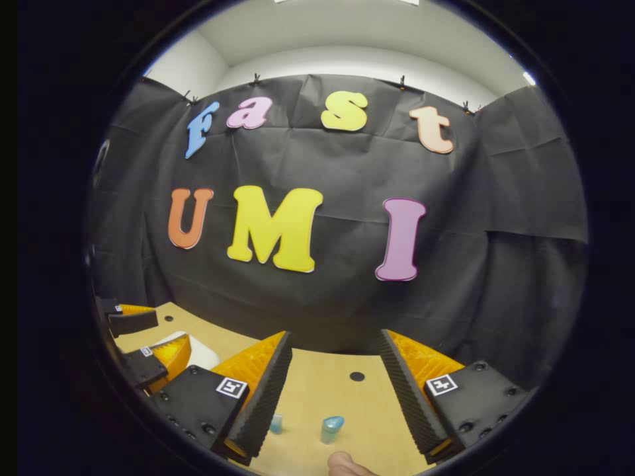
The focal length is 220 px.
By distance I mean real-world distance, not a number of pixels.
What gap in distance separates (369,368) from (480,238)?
723 mm

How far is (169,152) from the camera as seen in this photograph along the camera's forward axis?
910 mm

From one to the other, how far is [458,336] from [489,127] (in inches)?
42.70

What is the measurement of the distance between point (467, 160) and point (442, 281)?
0.569 meters

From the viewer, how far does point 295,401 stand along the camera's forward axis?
0.452 m

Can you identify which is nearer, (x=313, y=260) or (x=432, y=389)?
(x=432, y=389)

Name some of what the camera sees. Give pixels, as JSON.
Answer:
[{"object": "white ceiling", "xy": [361, 26]}]

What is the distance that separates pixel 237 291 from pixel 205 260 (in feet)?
0.684

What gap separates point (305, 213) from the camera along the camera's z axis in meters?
0.717

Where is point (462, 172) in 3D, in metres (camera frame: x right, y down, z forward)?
(0.557, -0.308, 0.685)

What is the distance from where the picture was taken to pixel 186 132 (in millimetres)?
908

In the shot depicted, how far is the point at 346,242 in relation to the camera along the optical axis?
689mm

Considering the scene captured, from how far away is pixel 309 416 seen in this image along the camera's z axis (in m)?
0.390

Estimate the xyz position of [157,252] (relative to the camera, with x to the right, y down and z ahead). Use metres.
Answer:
(-0.839, 0.062, 0.908)

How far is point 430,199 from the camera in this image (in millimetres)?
682

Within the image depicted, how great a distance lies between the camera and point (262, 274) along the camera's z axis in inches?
29.31

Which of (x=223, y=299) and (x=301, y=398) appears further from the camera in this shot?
(x=223, y=299)
